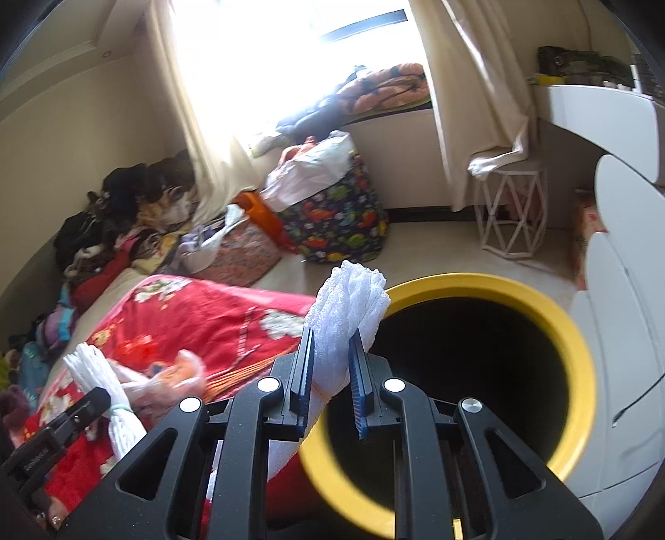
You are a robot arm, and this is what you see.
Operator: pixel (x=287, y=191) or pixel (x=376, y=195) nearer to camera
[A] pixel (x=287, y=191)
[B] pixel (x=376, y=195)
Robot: A
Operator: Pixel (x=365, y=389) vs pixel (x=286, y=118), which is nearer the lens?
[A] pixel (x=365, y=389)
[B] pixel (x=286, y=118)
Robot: A
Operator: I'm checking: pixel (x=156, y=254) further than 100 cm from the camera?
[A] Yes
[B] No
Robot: A
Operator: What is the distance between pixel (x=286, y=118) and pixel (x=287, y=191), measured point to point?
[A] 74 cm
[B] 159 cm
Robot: A
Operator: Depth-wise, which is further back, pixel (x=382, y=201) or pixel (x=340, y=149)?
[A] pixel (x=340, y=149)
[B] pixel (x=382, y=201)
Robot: B
